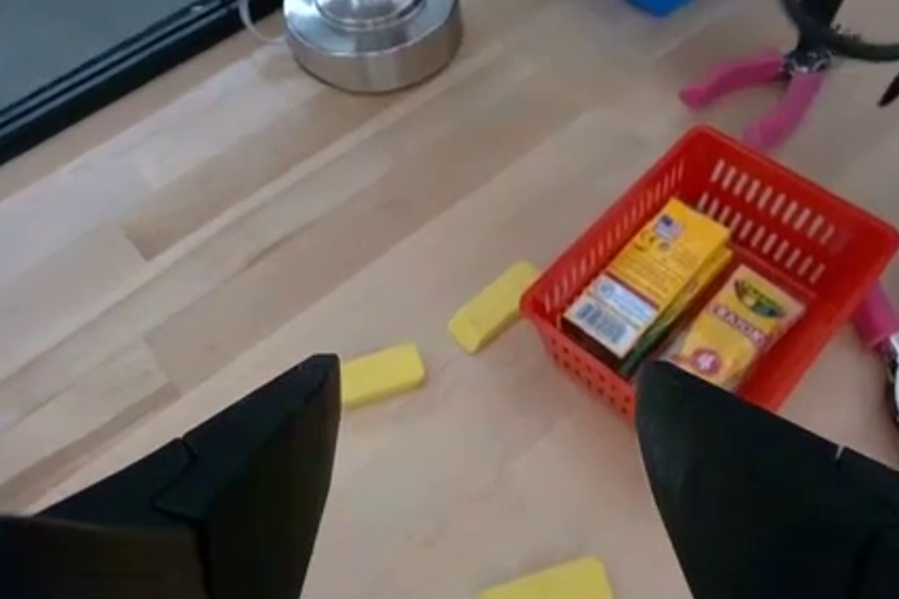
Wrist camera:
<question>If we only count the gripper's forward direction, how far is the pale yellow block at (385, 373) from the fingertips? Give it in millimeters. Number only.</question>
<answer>222</answer>
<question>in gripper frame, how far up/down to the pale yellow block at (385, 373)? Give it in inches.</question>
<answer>4.7 down</answer>
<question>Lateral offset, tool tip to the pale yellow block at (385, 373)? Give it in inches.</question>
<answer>1.2 to the left</answer>
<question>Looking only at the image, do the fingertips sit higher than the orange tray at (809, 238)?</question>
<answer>no</answer>
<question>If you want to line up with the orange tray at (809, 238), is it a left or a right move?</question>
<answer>right</answer>
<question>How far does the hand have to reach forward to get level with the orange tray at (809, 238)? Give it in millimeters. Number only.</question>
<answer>244</answer>
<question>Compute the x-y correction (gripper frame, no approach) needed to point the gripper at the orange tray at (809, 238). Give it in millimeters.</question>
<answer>193 to the right, then 51 down</answer>
